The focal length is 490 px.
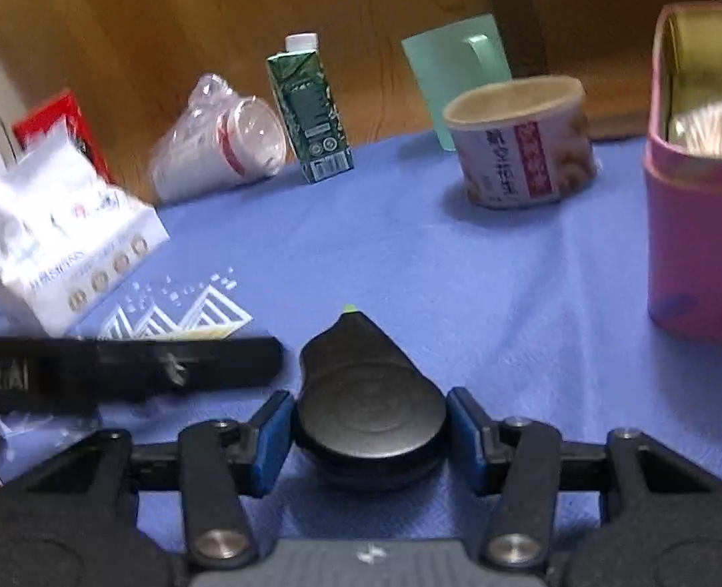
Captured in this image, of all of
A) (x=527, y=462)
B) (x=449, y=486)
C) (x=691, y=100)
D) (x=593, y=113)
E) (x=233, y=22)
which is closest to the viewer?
(x=527, y=462)

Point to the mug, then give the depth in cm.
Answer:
(454,56), 34.2 cm

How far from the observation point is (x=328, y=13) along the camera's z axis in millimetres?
487

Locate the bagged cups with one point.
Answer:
[221, 143]

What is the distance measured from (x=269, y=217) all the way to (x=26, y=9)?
1.881 ft

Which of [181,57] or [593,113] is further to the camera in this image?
[181,57]

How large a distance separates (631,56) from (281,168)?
0.382m

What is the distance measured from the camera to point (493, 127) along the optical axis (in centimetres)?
24.6

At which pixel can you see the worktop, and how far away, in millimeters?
(447, 283), 233 millimeters

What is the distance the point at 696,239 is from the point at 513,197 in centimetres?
14.2

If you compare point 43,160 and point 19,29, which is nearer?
point 43,160

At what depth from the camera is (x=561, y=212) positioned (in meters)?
0.249

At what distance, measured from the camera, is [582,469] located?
0.086 metres

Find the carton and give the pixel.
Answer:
(309, 109)

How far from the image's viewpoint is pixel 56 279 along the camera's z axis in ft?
1.120

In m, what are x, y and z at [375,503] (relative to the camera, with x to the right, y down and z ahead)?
(0.004, 0.066, 0.147)

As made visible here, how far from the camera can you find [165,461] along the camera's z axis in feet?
0.290

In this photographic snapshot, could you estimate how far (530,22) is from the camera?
1.348ft

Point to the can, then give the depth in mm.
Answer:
(521, 143), 245 mm

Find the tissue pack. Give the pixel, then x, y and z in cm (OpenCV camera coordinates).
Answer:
(67, 236), at (-24.9, -4.7, 37.0)

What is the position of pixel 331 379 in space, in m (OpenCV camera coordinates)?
(-0.008, 0.023, 0.134)

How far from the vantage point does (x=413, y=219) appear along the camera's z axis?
0.992 ft

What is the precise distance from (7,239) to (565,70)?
0.528 m
